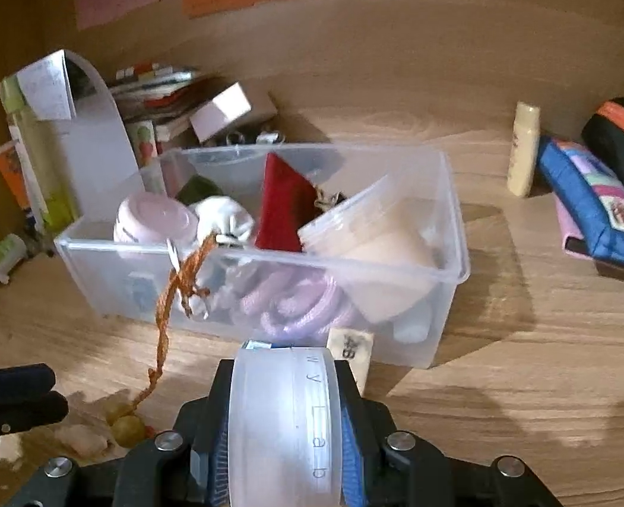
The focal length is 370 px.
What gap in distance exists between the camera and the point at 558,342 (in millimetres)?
200

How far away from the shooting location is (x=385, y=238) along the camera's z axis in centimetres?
18.5

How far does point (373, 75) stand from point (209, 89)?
0.635ft

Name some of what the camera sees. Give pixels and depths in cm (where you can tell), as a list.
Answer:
- small pale shell [86,438]: 16.9 cm
- clear storage bin [456,219]
- round white plastic jar [284,439]: 8.2 cm
- bottle [524,148]: 32.4 cm
- blue pouch [607,208]

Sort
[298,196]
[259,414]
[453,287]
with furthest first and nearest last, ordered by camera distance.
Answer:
[298,196]
[453,287]
[259,414]

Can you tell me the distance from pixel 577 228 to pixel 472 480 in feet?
0.958

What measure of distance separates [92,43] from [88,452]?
51.1 cm

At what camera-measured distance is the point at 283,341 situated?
8.55 inches

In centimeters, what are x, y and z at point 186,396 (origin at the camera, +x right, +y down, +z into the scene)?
(-7.4, 8.5, 19.6)

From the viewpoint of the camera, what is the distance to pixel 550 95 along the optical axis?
322mm

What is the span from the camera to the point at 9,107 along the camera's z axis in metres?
0.288

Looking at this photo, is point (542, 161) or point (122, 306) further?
point (542, 161)

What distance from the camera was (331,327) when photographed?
0.189 m

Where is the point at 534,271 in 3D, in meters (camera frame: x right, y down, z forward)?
(0.183, 0.011, 0.260)

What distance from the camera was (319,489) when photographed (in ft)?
0.261

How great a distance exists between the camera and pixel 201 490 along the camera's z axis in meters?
0.060

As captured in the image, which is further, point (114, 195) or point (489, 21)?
point (489, 21)

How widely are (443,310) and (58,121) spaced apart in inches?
17.23
